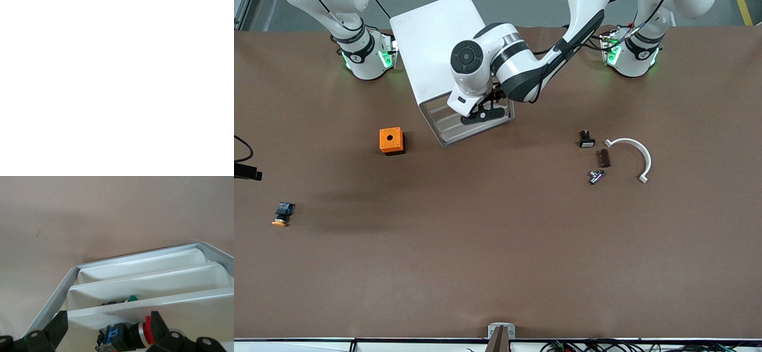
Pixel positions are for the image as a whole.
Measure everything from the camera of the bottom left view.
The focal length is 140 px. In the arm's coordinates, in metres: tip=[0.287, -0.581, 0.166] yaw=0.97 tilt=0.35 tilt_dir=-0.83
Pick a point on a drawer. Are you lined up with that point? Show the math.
Drawer: pixel (153, 286)
Spot straight below the gripper: (110, 310)
Offset right in the picture ≈ 0.064 m
Offset up in the picture ≈ -0.006 m, ignoring height (the point only appears above the landing spot because of the viewpoint)
Picture right, in the arm's axes = (cos(yaw), sin(yaw)) = (cos(0.97), sin(0.97)) = (0.565, 0.825)
Picture up, in the arm's axes = (-sin(yaw), cos(yaw)) = (-0.825, 0.565)
Move = offset right · picture right + offset up · picture up = 0.064 · (0.565, 0.825) + (-0.006) · (-0.825, 0.565) = (0.041, 0.049) m
Target = tip + move = (0.287, -0.581) + (0.041, 0.049) = (0.328, -0.532) m
Distance to move = √(0.041² + 0.049²) = 0.064 m
Lined up (within 0.02 m)? 0.064 ≥ 0.02, so no
